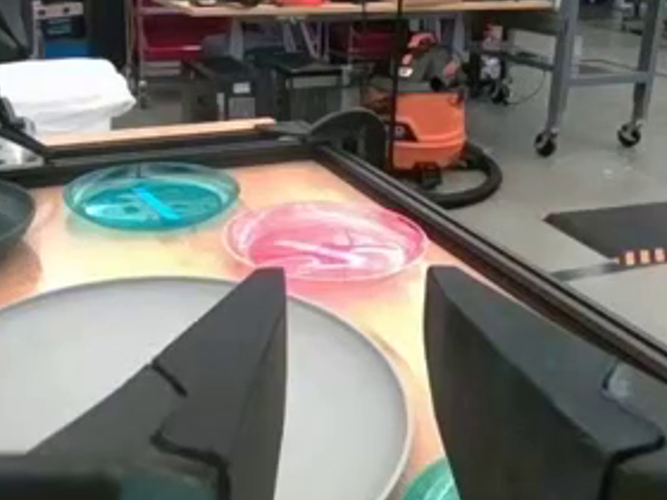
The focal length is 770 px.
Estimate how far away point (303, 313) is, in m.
0.474
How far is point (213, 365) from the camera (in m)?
0.074
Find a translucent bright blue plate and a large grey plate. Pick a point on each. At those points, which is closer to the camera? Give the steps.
Translucent bright blue plate: pixel (148, 196), depth ≈ 68.9 cm
Large grey plate: pixel (32, 363), depth ≈ 42.0 cm
Compare the depths: 42.0 < 68.9
Answer: large grey plate
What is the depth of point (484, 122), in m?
4.558
